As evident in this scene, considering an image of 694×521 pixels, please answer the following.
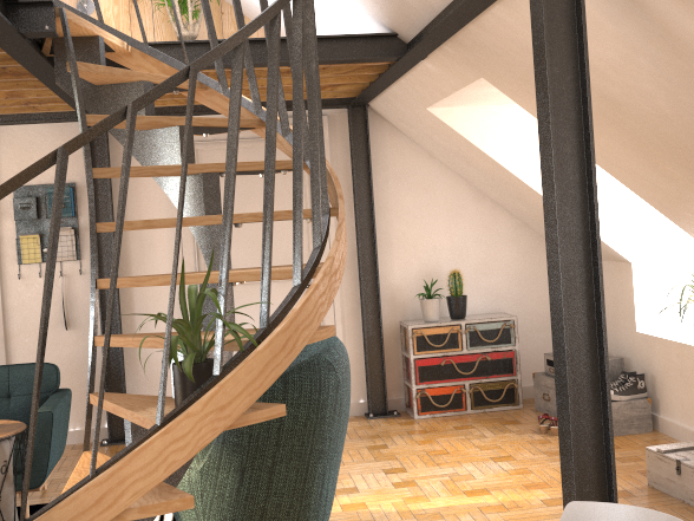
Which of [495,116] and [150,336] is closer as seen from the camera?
[150,336]

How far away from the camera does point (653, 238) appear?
23.0 ft

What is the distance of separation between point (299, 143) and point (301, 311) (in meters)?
0.65

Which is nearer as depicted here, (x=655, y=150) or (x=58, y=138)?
(x=655, y=150)

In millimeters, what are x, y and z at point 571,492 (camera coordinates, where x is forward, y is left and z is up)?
(3290, -708, -727)

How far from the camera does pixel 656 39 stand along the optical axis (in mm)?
3586

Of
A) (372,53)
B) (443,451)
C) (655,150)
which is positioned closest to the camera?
(655,150)

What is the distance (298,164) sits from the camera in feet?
12.9

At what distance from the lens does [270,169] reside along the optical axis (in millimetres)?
3751

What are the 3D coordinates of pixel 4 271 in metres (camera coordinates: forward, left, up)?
(7.70, 2.48, -0.07)

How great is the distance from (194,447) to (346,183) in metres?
4.76

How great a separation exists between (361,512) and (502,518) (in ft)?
2.45

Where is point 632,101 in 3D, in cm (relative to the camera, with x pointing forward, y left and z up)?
(427, -118, 66)

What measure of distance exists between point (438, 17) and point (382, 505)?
2.53 metres

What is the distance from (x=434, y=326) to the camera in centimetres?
773

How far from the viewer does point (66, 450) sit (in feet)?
24.9

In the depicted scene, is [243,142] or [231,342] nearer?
[231,342]

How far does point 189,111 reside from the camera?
3466mm

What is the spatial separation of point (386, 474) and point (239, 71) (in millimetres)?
3244

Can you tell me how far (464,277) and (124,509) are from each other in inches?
202

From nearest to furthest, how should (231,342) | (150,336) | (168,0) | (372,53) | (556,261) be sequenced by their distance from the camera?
(556,261), (231,342), (150,336), (372,53), (168,0)

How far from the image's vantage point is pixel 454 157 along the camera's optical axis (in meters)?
7.59

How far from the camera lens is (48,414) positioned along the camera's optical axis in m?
5.78
